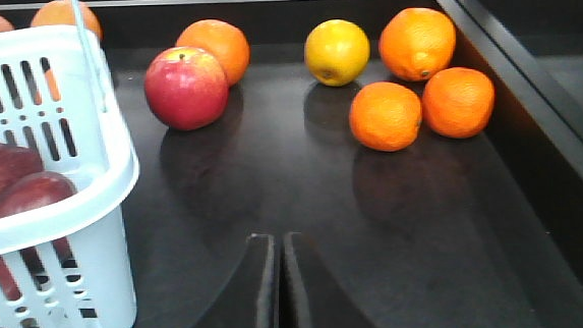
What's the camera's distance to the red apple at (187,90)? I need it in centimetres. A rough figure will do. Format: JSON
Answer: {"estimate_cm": 55}
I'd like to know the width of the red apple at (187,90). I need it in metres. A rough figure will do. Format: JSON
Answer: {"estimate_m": 0.09}
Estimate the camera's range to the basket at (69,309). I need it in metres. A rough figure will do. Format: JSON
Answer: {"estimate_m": 0.32}
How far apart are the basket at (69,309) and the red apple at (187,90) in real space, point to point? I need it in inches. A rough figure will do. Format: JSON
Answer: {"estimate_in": 11}
